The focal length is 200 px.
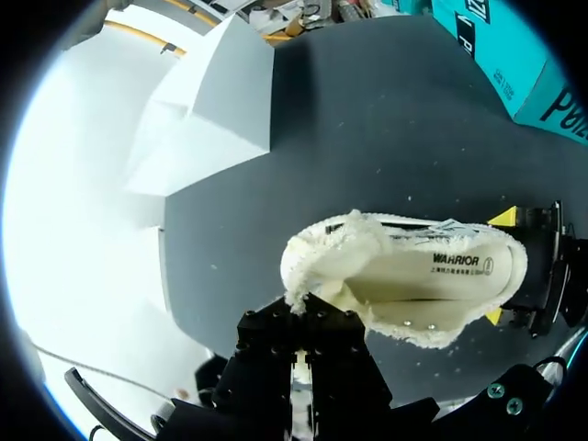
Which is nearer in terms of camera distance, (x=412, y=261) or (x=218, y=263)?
(x=412, y=261)

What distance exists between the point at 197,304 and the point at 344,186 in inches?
15.19

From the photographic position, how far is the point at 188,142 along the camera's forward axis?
207mm

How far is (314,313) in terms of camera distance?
0.09 m

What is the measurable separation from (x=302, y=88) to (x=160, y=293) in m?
1.09

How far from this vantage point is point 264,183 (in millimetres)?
281

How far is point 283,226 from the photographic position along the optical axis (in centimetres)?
26.2

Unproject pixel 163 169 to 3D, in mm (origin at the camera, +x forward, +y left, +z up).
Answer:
(272, 241, 99)

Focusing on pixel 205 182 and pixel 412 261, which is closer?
pixel 412 261

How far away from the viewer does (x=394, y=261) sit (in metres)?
0.16

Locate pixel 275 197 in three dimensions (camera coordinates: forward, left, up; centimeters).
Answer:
(27.0, 3.4, 3.9)

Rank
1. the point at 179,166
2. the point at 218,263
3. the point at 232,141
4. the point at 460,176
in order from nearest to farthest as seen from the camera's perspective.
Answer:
the point at 460,176 → the point at 232,141 → the point at 179,166 → the point at 218,263

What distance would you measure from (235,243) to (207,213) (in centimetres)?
10.0

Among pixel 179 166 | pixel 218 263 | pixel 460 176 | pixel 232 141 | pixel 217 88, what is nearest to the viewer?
pixel 460 176

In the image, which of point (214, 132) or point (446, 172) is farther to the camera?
point (214, 132)

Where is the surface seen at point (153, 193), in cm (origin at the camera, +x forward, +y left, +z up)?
(39.7, 37.8, 8.4)

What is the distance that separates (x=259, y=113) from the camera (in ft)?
0.84

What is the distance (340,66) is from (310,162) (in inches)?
7.01

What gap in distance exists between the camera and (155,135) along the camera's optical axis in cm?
40.2

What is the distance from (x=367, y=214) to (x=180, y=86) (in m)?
0.57

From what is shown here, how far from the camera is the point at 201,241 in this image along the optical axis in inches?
13.89

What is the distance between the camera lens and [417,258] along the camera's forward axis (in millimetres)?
158

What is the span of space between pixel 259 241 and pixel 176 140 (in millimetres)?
185
